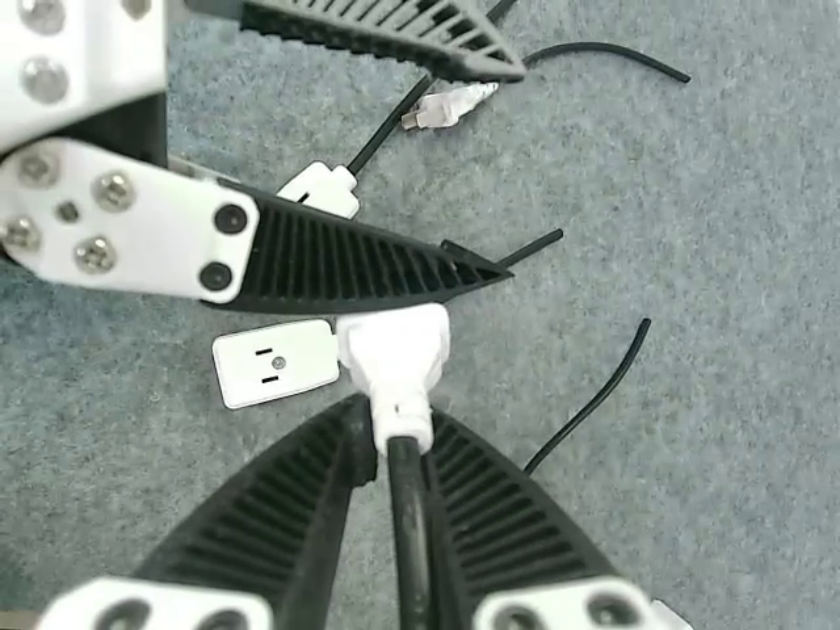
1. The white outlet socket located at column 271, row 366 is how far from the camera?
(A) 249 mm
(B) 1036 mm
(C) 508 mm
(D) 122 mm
A
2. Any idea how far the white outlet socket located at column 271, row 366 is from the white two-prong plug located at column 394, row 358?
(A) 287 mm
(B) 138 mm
B
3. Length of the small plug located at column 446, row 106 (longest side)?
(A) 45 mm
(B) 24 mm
A
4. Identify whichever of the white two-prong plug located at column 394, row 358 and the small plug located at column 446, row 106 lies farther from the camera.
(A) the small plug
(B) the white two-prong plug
A
